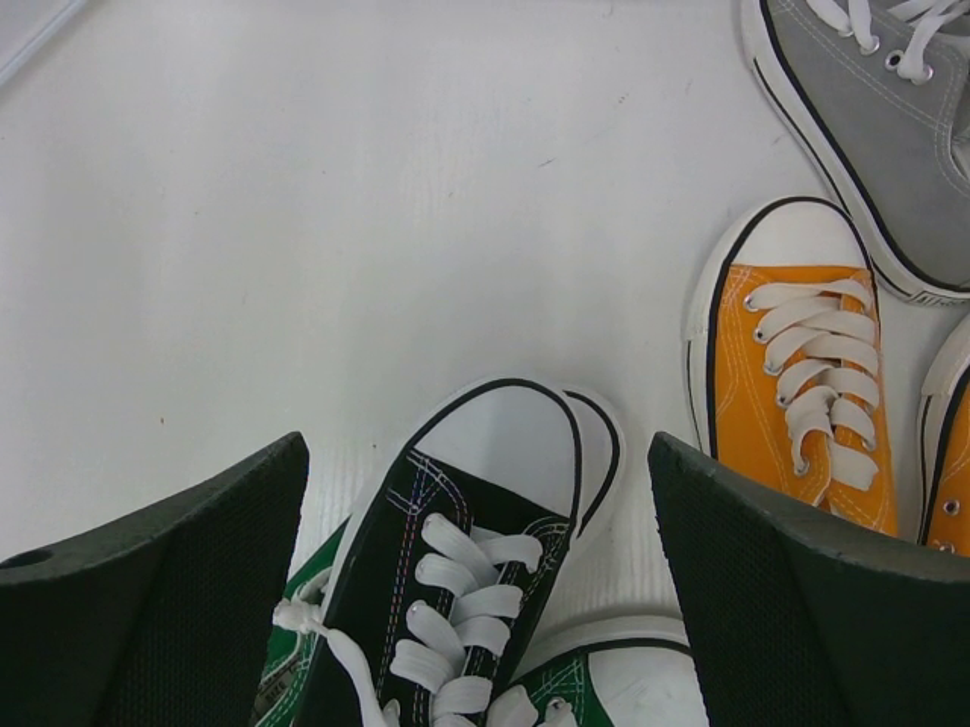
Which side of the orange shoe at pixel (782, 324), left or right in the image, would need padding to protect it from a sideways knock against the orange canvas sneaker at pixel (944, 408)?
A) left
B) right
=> B) right
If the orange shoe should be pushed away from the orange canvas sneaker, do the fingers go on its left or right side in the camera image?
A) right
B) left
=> A) right
